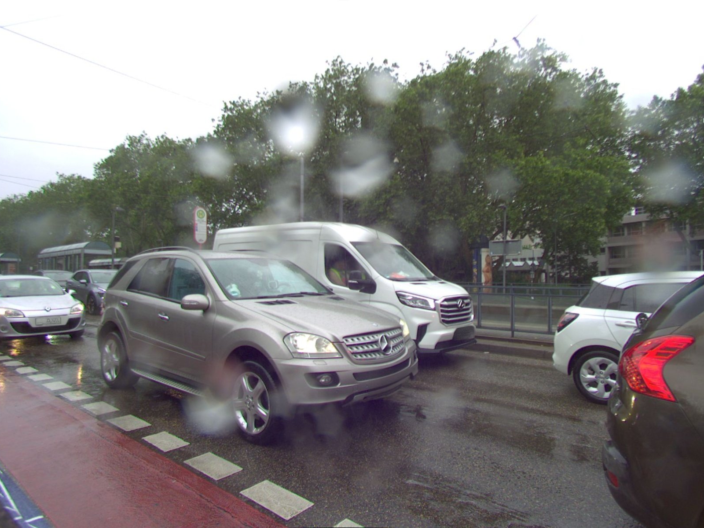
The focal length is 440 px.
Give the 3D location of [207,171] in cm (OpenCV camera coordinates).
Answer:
(-1454, -906, 4393)

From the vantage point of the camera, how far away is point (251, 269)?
559 cm

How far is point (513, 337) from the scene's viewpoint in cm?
867

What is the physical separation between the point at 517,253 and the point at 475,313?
14.1 m

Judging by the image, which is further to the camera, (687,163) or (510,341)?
(687,163)

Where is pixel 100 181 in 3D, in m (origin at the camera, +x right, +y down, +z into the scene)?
(-41.20, -13.07, 71.35)

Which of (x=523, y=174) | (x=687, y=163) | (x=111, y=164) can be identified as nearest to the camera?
(x=523, y=174)

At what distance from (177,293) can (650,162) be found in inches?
2000

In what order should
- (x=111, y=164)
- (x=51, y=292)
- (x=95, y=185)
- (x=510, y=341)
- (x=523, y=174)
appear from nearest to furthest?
1. (x=510, y=341)
2. (x=51, y=292)
3. (x=523, y=174)
4. (x=95, y=185)
5. (x=111, y=164)

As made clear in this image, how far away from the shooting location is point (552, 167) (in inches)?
1184

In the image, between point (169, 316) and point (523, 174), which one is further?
point (523, 174)

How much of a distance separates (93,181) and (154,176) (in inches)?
897

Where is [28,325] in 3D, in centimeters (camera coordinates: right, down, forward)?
(-658, 121, 884)

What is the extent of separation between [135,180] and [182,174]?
22.7ft

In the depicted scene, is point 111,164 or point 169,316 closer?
point 169,316

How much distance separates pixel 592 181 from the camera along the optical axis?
28471 millimetres

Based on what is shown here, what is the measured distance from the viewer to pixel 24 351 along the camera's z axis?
8.75m

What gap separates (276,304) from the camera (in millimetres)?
4137

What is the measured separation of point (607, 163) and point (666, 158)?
51.3 feet

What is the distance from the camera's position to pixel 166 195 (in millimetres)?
51756

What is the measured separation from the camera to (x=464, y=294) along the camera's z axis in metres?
7.13

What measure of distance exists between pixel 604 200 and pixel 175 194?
42.8m

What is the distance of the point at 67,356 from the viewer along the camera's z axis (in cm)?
791
